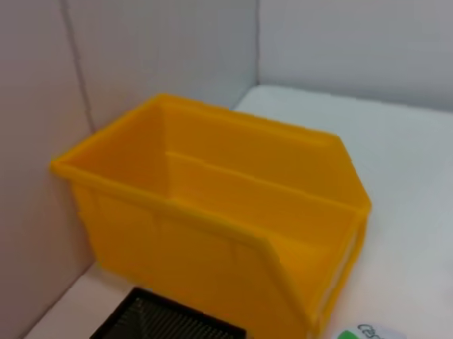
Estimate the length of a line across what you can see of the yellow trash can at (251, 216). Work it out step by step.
Actual size ≈ 24.0 cm
Edge pixels: (85, 140), (353, 263)
Size in pixels = √((353 − 85)² + (263 − 140)²) = 295 px
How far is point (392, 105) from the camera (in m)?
0.685
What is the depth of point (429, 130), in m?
0.625
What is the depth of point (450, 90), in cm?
69.3
